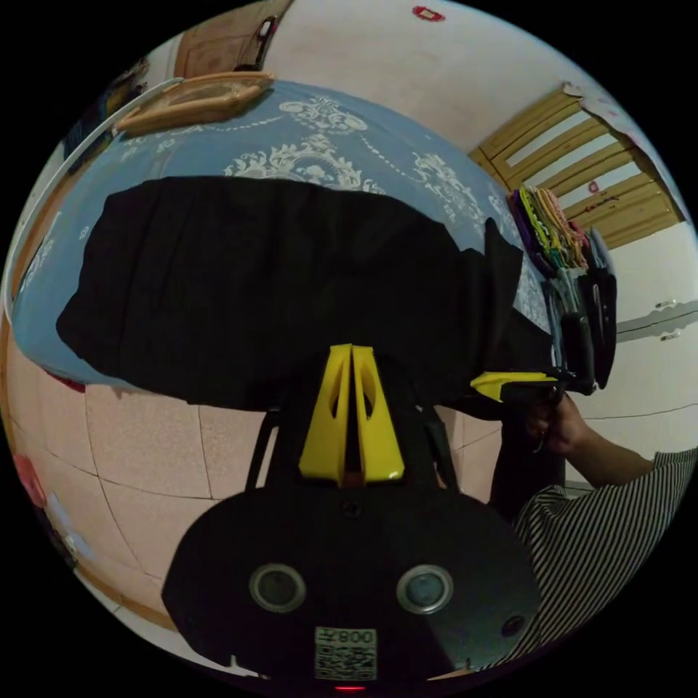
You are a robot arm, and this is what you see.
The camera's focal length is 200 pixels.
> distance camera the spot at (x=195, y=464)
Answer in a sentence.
From where the picture was taken, the spot at (x=195, y=464) is about 30.6 inches away.
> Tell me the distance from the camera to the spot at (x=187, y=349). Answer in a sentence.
The estimated depth of the spot at (x=187, y=349) from the camera is 8.8 inches.
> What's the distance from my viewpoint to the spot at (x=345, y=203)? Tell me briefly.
The spot at (x=345, y=203) sits 11.7 inches from the camera.
